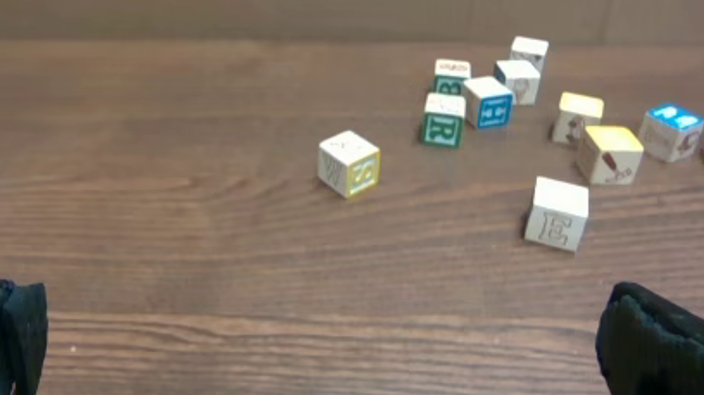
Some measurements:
Would pushing the cream cube near (561,199) to the left, as seen from the camera, move it toward the white printed cube near (345,150)?
Answer: yes
Were the cream cube near (561,199) and the butterfly cube near (672,125) swapped, would the camera then see the butterfly cube near (672,125) to the right or left of the cream cube near (561,199)?
Answer: left
Suppose the image were accidentally flipped horizontally. Would the butterfly cube near (672,125) then show up to the left or right of the white printed cube near (345,150)?
Answer: left
If a loop walks image rows from top to bottom, which of the cream cube near (561,199) or the butterfly cube near (672,125) does it hit last?
Answer: the cream cube
